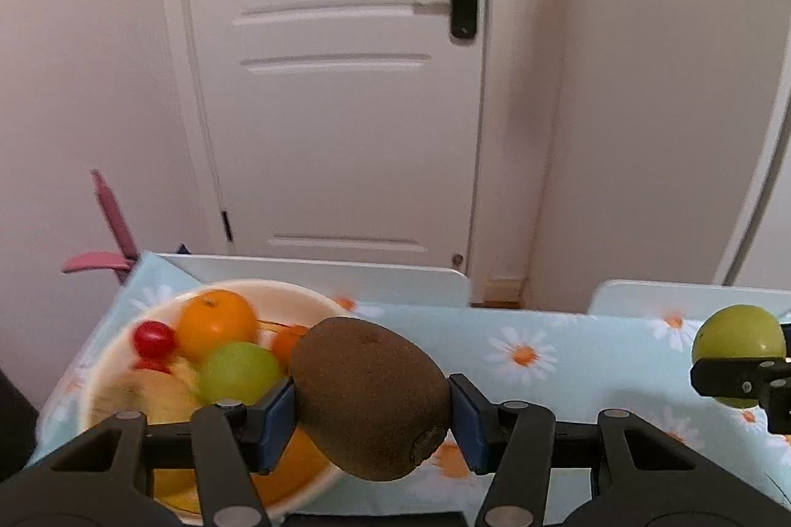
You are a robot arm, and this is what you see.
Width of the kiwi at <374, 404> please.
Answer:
Probably around 55 mm.
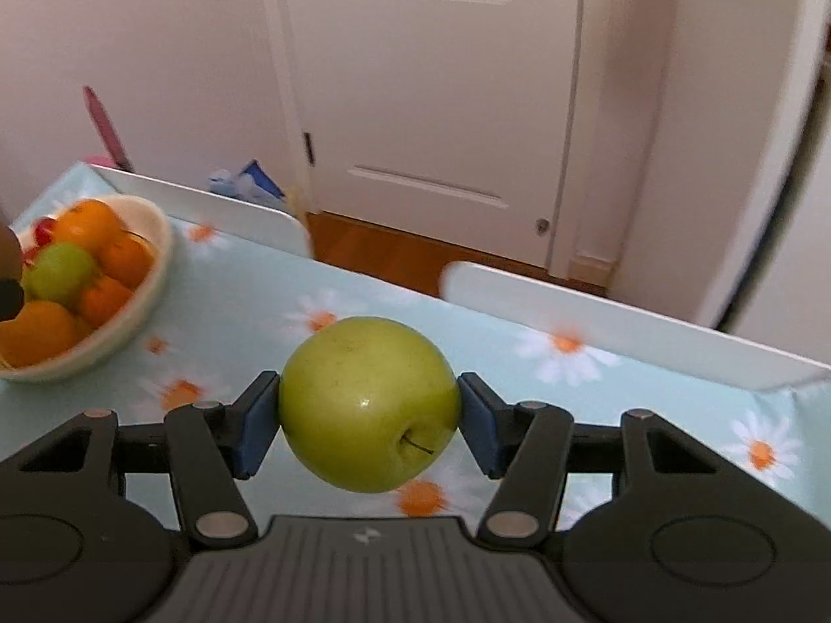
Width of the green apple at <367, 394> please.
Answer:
Probably around 47 mm.
